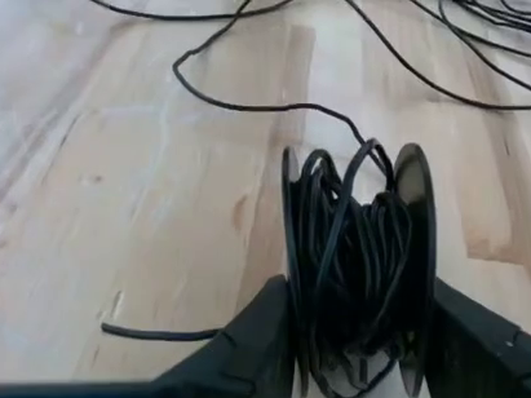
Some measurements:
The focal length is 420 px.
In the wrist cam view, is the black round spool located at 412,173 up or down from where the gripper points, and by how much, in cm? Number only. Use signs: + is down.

-3.1

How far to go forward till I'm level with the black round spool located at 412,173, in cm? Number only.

1.2

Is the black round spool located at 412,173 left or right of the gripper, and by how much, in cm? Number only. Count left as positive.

-1.5

